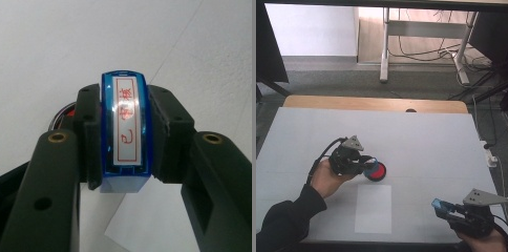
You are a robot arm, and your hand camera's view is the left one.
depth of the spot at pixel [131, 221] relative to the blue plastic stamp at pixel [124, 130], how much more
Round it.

0.08m

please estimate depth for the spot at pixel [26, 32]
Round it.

0.23m

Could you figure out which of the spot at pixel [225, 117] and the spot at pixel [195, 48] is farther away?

The spot at pixel [195, 48]

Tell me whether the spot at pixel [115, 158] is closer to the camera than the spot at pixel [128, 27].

Yes

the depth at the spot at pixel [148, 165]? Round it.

0.09m

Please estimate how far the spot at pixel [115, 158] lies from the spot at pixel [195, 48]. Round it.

0.22m

